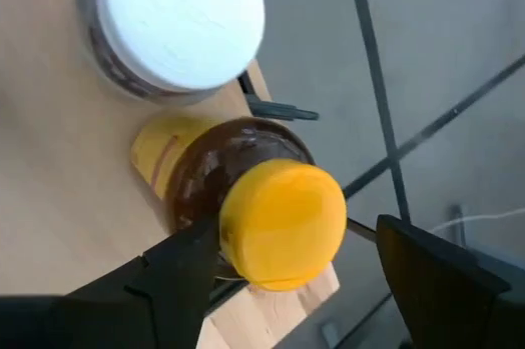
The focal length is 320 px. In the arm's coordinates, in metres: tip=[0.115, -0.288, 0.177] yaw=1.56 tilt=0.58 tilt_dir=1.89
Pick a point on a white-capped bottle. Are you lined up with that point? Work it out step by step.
White-capped bottle: pixel (178, 34)
Going straight down, the gripper lands at: (291, 221)
Offset right in the picture ≈ -0.034 m
Offset up in the picture ≈ 0.062 m
Picture right, in the arm's axes = (cos(yaw), sin(yaw)) = (cos(1.56), sin(1.56)) = (0.011, 1.000)
Picture up, in the arm's axes = (-sin(yaw), cos(yaw)) = (-1.000, 0.011)
Move = offset right · picture right + offset up · picture up = -0.034 · (0.011, 1.000) + 0.062 · (-1.000, 0.011) = (-0.062, -0.033) m
Goal = tip + move = (0.115, -0.288) + (-0.062, -0.033) = (0.053, -0.321) m
Distance to move = √((-0.062)² + (-0.033)²) = 0.070 m
Lined up (within 0.02 m)? 0.070 ≥ 0.02, so no
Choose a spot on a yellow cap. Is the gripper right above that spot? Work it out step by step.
Yellow cap: pixel (285, 225)
Going straight down, the gripper lands at: (291, 221)
Offset right in the picture ≈ -0.002 m
Offset up in the picture ≈ -0.001 m
Picture right, in the arm's axes = (cos(yaw), sin(yaw)) = (cos(1.56), sin(1.56)) = (0.011, 1.000)
Picture up, in the arm's axes = (-sin(yaw), cos(yaw)) = (-1.000, 0.011)
Move = offset right · picture right + offset up · picture up = -0.002 · (0.011, 1.000) + (-0.001) · (-1.000, 0.011) = (0.001, -0.002) m
Goal = tip + move = (0.115, -0.288) + (0.001, -0.002) = (0.116, -0.290) m
Distance to move = √(0.001² + (-0.002)²) = 0.002 m
Lined up (within 0.02 m)? 0.002 < 0.02, so yes
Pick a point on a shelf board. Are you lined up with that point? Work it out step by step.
Shelf board: pixel (44, 189)
Going straight down, the gripper lands at: (291, 221)
Offset right in the picture ≈ -0.080 m
Offset up in the picture ≈ -0.007 m (as if seen from straight overhead; perspective puts the point's pixel above the landing spot)
Picture right, in the arm's axes = (cos(yaw), sin(yaw)) = (cos(1.56), sin(1.56)) = (0.011, 1.000)
Picture up, in the arm's axes = (-sin(yaw), cos(yaw)) = (-1.000, 0.011)
Move = offset right · picture right + offset up · picture up = -0.080 · (0.011, 1.000) + (-0.007) · (-1.000, 0.011) = (0.006, -0.080) m
Goal = tip + move = (0.115, -0.288) + (0.006, -0.080) = (0.121, -0.368) m
Distance to move = √(0.006² + (-0.080)²) = 0.080 m
Lined up (within 0.02 m)? 0.080 ≥ 0.02, so no
